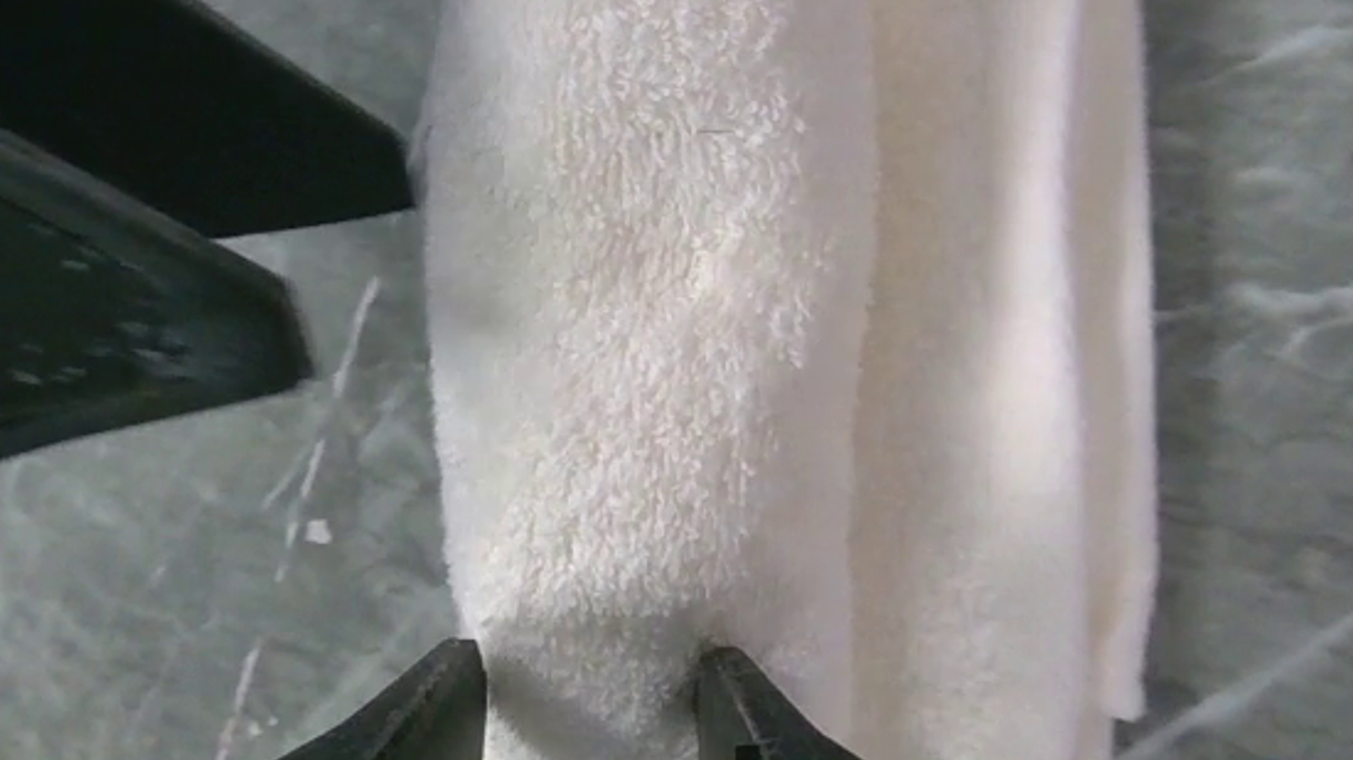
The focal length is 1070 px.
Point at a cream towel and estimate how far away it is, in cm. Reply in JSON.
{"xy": [790, 168], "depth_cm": 13.5}
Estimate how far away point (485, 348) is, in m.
0.145
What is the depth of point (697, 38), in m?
0.132
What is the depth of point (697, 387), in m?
0.136
